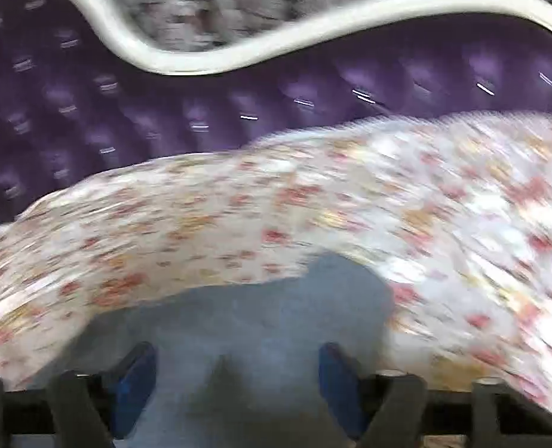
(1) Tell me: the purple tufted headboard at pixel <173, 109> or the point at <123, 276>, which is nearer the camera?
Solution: The point at <123, 276> is nearer.
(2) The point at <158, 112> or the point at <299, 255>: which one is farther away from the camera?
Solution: The point at <158, 112>.
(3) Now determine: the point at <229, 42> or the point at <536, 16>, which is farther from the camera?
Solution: the point at <229, 42>
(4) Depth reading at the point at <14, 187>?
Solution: It's 73.5 cm away.
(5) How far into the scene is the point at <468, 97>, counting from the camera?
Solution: Maybe 54.1 cm.
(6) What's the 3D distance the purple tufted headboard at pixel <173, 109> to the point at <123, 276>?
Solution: Looks like 40.0 cm.
